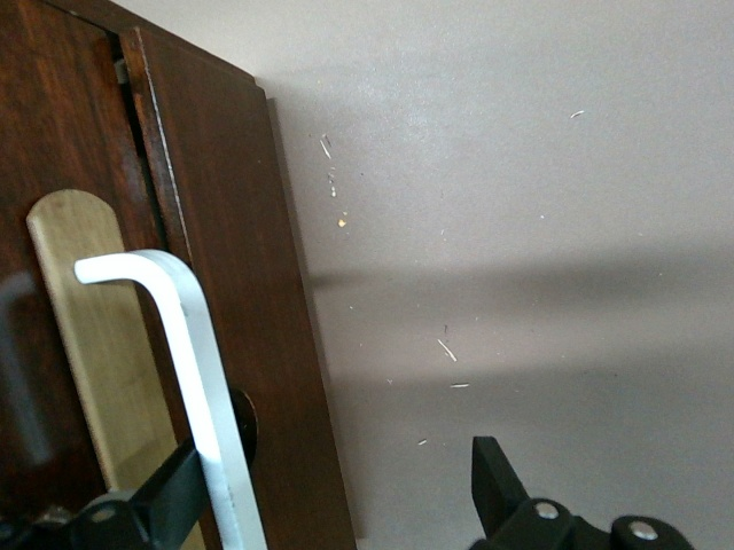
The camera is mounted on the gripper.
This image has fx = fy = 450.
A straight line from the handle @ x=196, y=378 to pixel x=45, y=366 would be 1.6 in long.
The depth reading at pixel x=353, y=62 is 9.9 in.
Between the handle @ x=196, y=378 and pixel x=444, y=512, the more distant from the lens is pixel x=444, y=512.
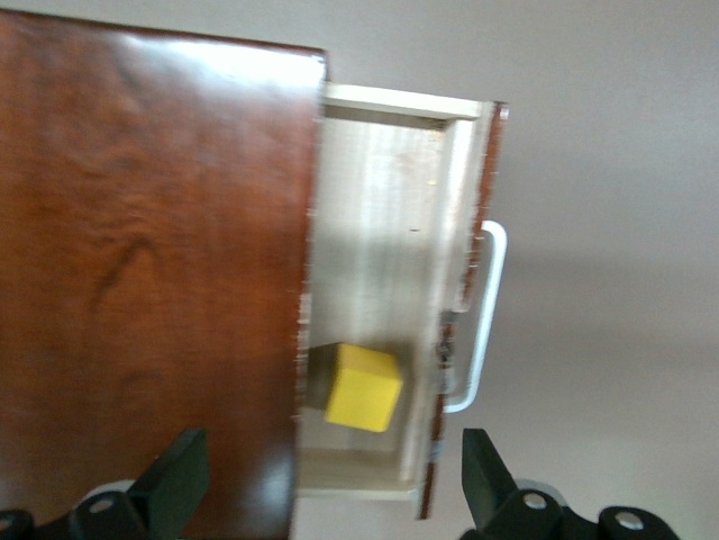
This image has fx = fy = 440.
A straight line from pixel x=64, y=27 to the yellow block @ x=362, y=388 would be 11.3 in long.
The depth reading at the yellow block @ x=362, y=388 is 13.2 in.
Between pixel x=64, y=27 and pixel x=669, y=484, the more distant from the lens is pixel x=669, y=484.
